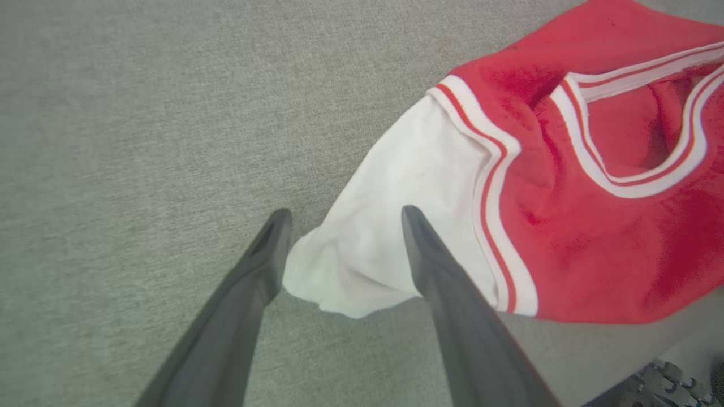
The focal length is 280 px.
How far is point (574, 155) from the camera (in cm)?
15.1
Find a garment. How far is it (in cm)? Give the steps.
Position in the image: (551, 156)
Edges: (503, 50), (503, 310)
Size in the image = 310 - 50 = 260 px
True size ~ 13.9 cm
Distance = focal length * true size / size in the image = 280 * 13.9 / 260 = 15.0 cm
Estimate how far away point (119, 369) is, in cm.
11.8
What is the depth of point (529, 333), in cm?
15.7
